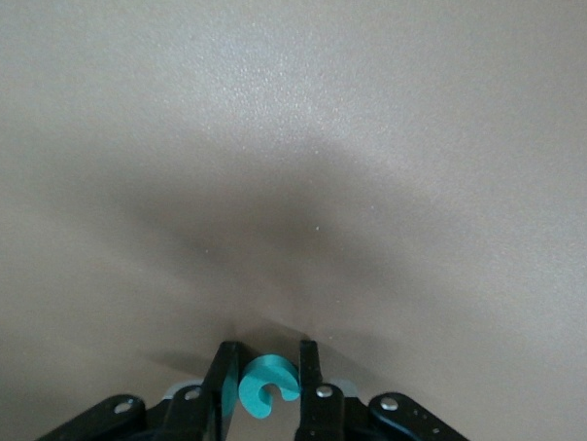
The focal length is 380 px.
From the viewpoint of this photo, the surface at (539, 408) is 17.0 cm away.
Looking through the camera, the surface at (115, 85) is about 13.4 cm away.
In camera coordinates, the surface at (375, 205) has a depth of 14.8 cm.
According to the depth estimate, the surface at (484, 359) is 16.4 cm from the camera.
